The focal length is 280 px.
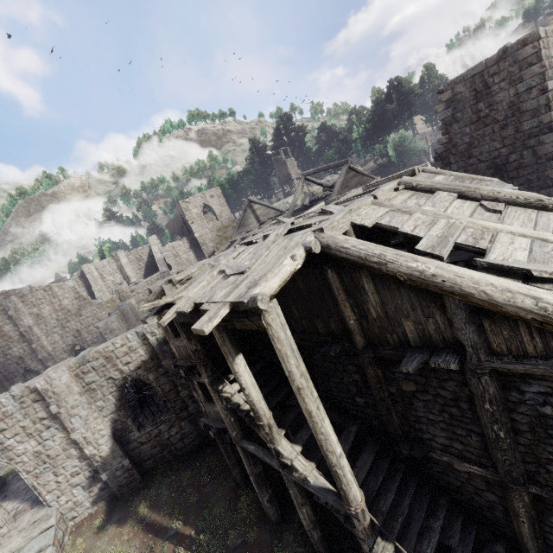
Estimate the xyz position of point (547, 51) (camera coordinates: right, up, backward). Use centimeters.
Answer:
(1159, 963, -1183)

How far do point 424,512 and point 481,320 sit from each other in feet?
17.5

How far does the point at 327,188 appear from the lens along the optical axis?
88.7 ft

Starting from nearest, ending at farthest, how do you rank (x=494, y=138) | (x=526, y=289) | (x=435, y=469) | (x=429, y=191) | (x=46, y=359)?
(x=526, y=289)
(x=435, y=469)
(x=429, y=191)
(x=494, y=138)
(x=46, y=359)

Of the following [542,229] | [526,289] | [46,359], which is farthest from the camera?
[46,359]

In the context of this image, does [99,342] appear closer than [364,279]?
No

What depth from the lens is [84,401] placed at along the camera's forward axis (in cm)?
1316

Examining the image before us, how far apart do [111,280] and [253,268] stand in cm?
4017

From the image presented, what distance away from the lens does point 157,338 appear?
13945mm

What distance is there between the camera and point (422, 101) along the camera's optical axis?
228 feet

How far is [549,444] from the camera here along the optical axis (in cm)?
495

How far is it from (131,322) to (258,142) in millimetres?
51308

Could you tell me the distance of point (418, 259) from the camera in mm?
5219

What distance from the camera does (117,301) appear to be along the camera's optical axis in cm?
3123

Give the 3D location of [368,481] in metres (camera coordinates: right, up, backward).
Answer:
(2.42, -5.41, -7.29)

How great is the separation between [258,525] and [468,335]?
11140 millimetres

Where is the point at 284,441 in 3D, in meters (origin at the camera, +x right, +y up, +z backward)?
(0.23, -4.70, -7.86)

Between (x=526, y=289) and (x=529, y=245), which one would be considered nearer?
(x=526, y=289)

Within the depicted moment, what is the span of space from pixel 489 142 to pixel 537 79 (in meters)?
2.85

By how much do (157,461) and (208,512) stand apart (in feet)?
14.8

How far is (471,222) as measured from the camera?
6516 mm

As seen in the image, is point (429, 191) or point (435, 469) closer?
point (435, 469)

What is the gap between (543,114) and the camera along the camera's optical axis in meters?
12.3
